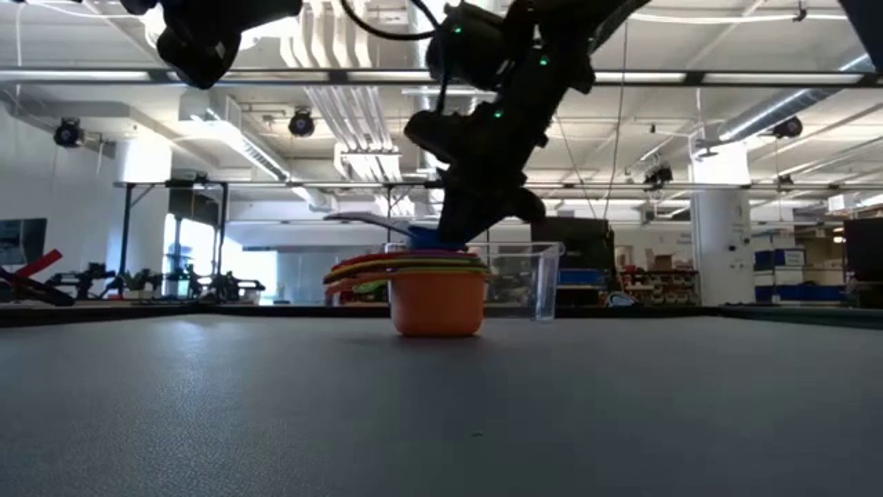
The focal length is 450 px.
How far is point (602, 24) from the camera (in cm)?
40.6
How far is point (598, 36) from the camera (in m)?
0.425
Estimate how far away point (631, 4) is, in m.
0.414
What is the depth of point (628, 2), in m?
0.404
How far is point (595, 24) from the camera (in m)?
0.401
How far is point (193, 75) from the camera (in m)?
0.331
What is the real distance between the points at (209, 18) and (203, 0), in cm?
1.7
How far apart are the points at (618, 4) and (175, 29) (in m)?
0.352
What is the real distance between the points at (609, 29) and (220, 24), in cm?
34.1
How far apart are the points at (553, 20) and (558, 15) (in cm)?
1.4
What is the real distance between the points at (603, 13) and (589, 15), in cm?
1.2
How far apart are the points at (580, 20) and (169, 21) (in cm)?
32.2
